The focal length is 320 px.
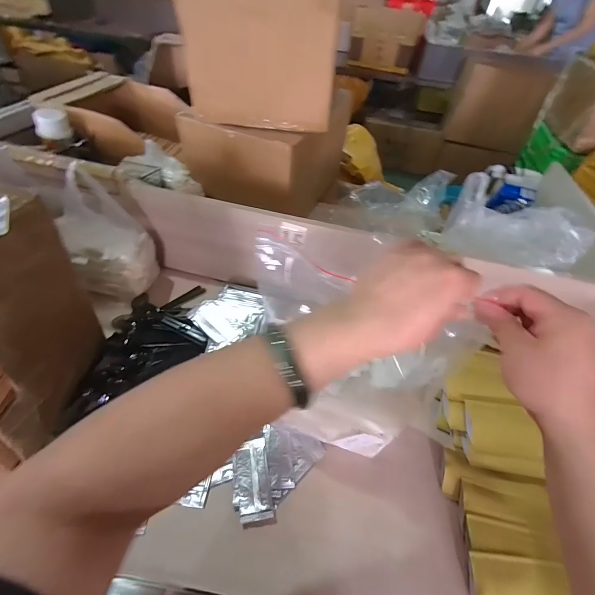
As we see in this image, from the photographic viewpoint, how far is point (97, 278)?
25.68 inches

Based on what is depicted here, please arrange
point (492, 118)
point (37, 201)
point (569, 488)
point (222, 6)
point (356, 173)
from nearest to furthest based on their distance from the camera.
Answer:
point (569, 488) → point (37, 201) → point (222, 6) → point (356, 173) → point (492, 118)

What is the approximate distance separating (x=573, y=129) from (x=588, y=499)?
5.411ft

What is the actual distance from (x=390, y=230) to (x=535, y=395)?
774mm

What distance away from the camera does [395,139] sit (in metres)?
2.129

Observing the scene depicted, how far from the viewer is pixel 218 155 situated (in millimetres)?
765

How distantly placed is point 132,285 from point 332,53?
602 millimetres

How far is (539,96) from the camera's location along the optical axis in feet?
5.637

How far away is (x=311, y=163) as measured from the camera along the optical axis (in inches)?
33.81

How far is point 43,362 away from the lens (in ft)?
1.361

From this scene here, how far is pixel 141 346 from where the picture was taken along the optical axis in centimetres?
58.0

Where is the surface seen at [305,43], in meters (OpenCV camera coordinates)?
(0.016, -0.495, 0.626)

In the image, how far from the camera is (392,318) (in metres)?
0.253

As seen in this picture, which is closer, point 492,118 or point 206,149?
point 206,149

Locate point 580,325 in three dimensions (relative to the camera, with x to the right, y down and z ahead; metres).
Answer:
(0.216, 0.021, 0.245)

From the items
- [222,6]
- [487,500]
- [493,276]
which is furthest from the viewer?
[493,276]

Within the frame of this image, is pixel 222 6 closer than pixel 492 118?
Yes

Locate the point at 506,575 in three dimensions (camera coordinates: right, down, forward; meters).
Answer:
(0.268, 0.358, 0.407)

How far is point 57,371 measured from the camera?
1.432ft

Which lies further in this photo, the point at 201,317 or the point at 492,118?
the point at 492,118

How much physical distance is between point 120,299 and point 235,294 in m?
0.262

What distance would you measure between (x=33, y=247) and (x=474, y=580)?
711 mm

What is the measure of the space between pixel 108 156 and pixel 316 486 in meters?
0.967
